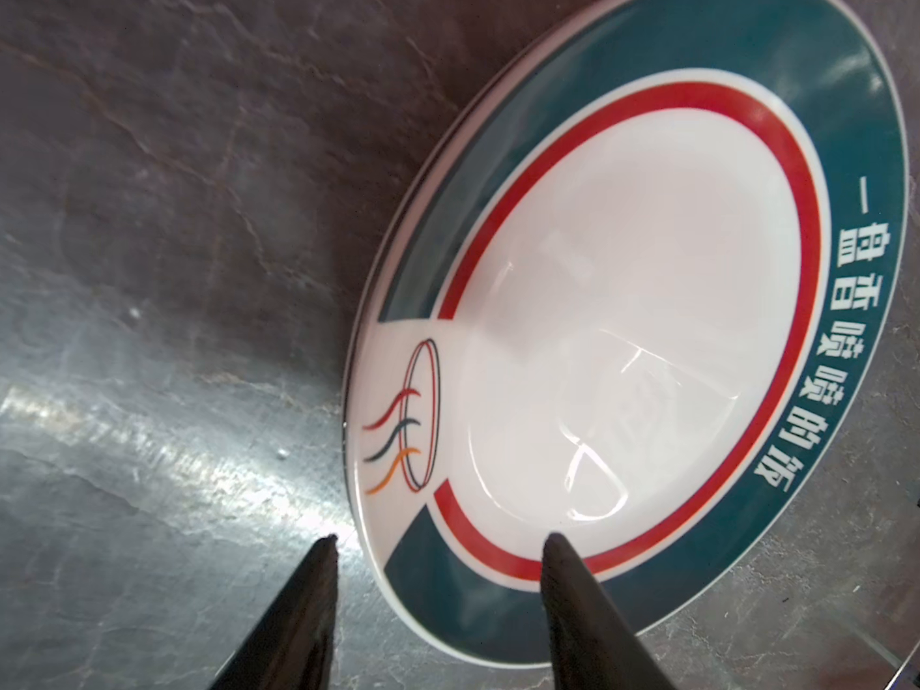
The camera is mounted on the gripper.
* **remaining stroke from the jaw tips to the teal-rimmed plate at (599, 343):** 5.8 centimeters
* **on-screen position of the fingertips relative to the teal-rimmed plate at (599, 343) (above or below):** below
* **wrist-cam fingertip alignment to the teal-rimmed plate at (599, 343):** 5.0 centimeters to the right / 1.6 centimeters up
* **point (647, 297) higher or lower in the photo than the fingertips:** higher
